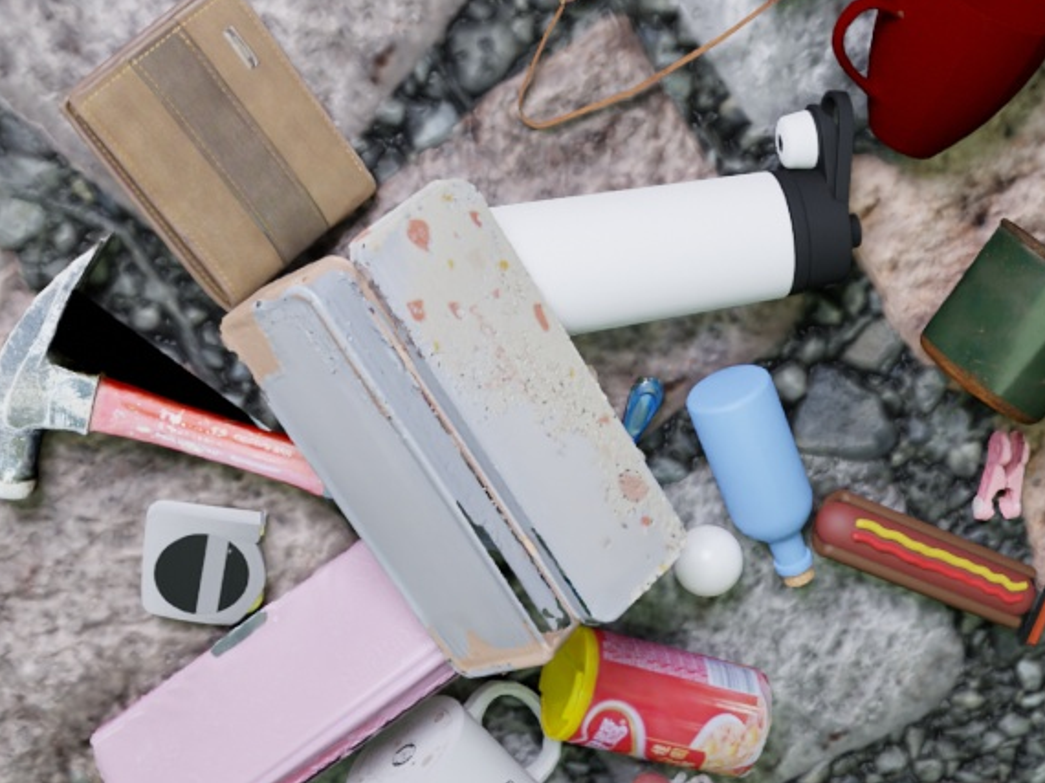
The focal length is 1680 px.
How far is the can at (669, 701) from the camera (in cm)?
97.0
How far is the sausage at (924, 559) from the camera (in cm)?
98.8
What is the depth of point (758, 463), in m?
0.908
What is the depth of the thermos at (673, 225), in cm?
83.8
